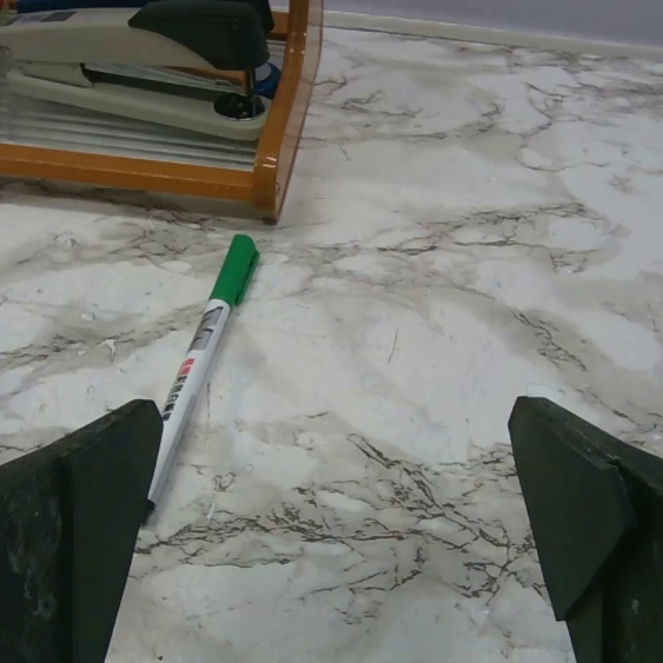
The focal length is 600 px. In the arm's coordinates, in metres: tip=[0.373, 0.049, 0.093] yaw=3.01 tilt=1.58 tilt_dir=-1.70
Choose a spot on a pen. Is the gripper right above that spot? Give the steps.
Pen: pixel (243, 256)
Spot straight below the gripper: (324, 536)
Error right in the picture ≈ -0.042 m
Error up in the picture ≈ 0.127 m
Picture right, in the arm's axes = (cos(yaw), sin(yaw)) = (cos(3.01), sin(3.01)) = (-0.991, 0.131)
Picture up, in the arm's axes = (-sin(yaw), cos(yaw)) = (-0.131, -0.991)
Move = error right × picture right + error up × picture up = -0.042 × (-0.991, 0.131) + 0.127 × (-0.131, -0.991) = (0.025, -0.131) m
Goal = tip + move = (0.373, 0.049) + (0.025, -0.131) = (0.398, -0.082) m
Length of the move = √(0.025² + (-0.131)²) = 0.133 m
Lined up (within 0.02 m)? 0.133 ≥ 0.02, so no
